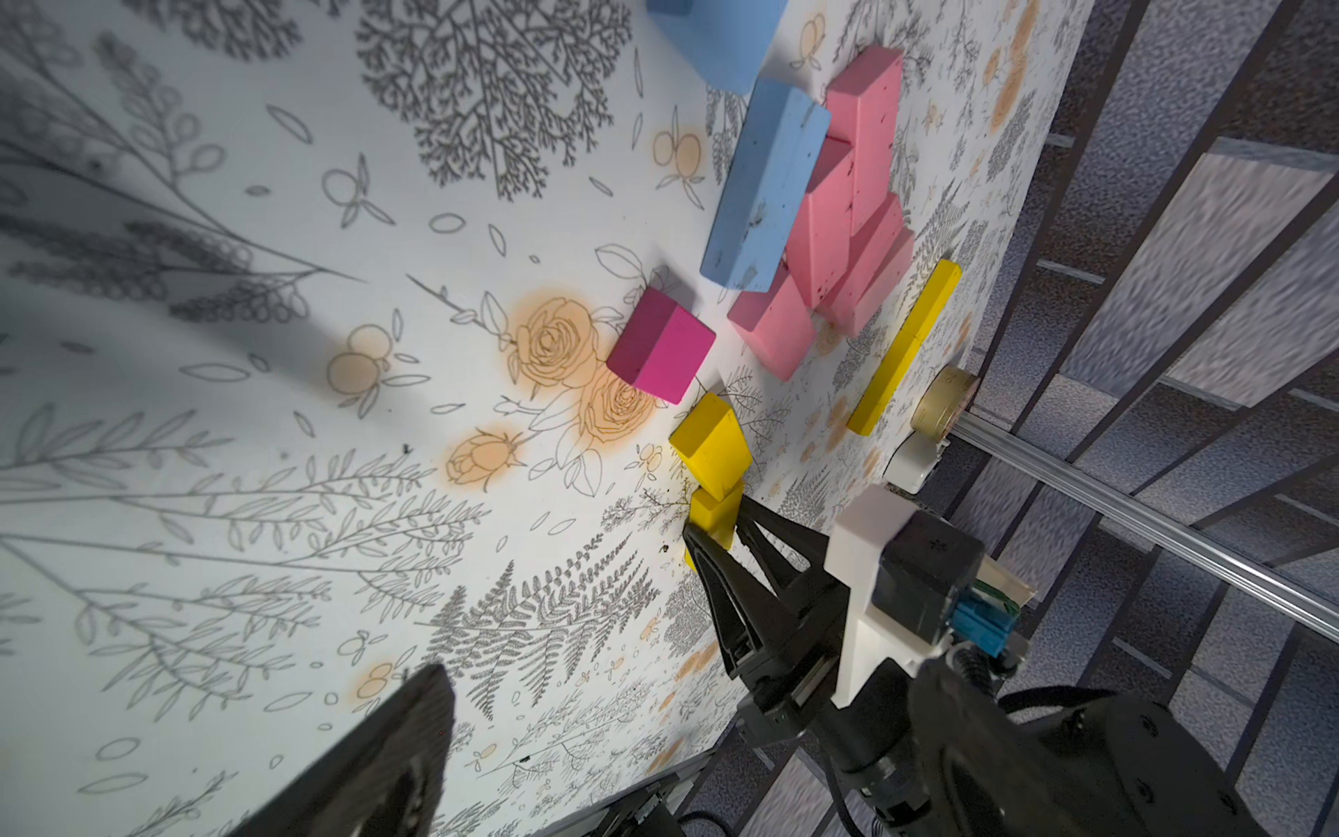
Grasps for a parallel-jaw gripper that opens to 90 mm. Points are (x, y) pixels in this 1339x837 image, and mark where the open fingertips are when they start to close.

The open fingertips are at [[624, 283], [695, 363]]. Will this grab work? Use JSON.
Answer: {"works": true}

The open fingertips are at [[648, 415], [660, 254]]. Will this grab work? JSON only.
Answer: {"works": true}

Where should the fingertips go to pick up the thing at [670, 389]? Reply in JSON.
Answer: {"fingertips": [[619, 409], [691, 278]]}

